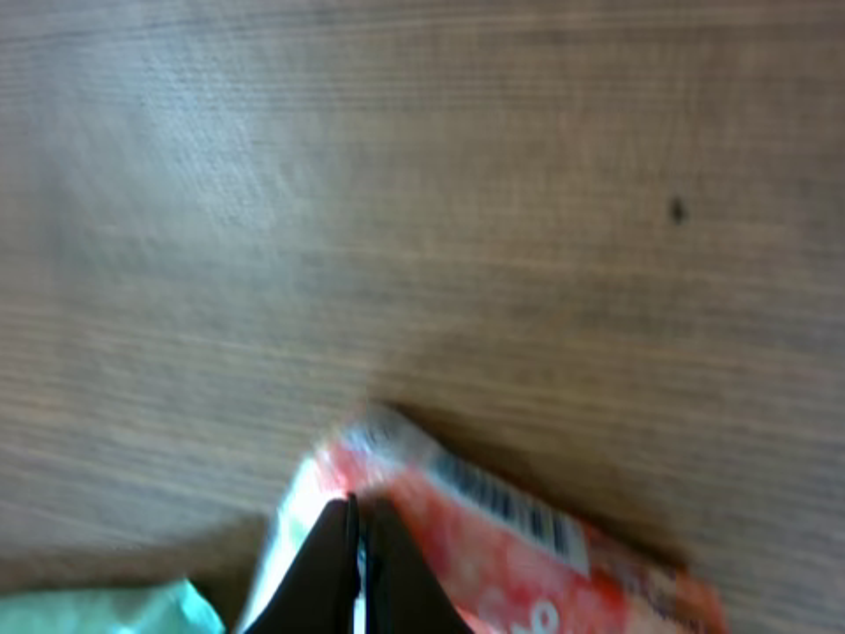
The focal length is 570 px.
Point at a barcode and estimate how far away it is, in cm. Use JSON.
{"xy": [520, 511], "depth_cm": 10.6}
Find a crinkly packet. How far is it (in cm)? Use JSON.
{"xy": [536, 575], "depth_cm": 9.9}
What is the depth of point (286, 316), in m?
0.122
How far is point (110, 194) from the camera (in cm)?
12.9
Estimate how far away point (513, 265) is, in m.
0.108
